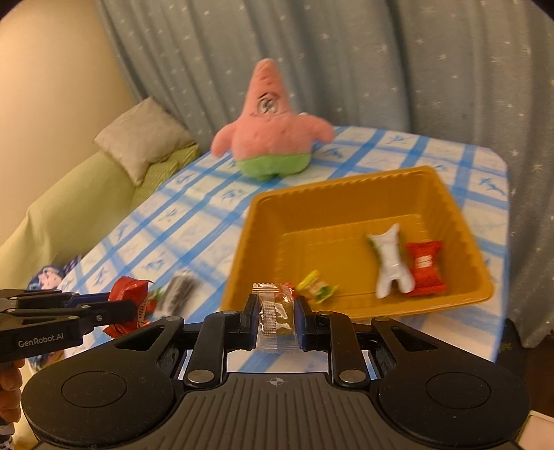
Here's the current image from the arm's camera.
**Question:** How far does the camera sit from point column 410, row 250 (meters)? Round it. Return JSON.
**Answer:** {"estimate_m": 0.28}

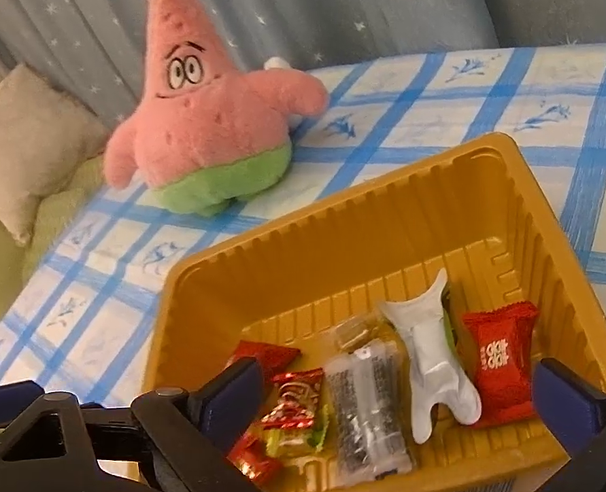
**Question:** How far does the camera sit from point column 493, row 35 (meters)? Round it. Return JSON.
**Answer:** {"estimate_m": 0.57}

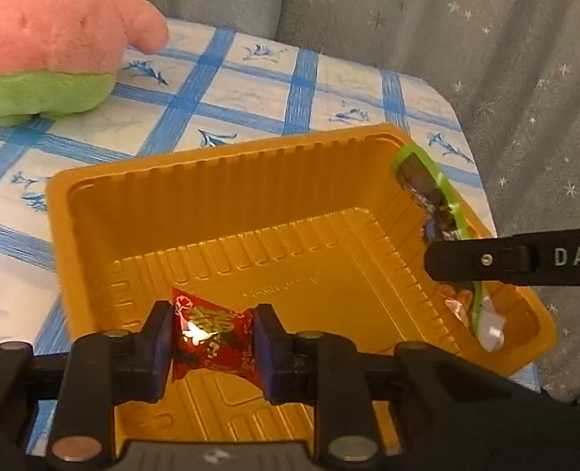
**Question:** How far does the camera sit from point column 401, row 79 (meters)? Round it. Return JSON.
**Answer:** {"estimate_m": 0.63}

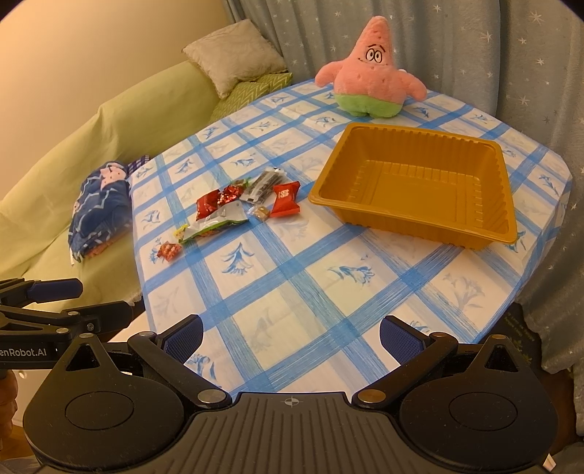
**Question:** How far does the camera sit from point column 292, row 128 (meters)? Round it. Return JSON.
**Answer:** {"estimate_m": 0.60}

